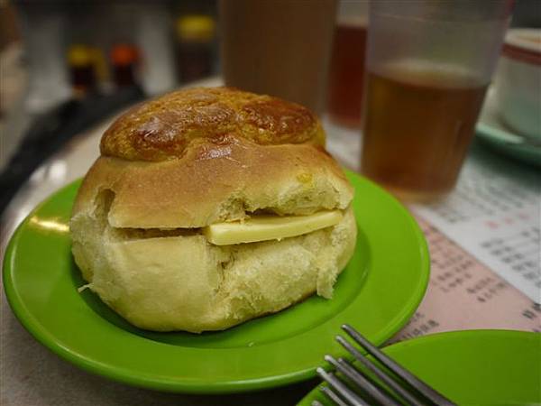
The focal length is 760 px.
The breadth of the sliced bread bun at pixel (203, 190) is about 0.10 m.
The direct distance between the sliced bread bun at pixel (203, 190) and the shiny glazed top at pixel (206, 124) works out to 0.03 m.
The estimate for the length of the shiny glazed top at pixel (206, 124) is 0.08 m.
